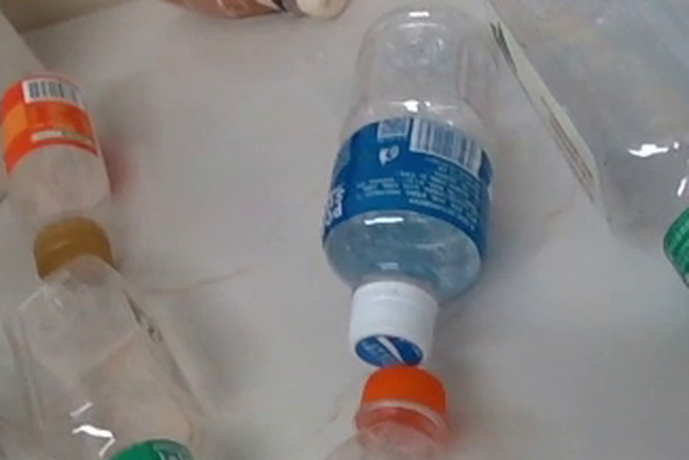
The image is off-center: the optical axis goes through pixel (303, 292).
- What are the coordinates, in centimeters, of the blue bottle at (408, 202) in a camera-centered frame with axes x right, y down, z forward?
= [3.7, -3.2, 29.8]
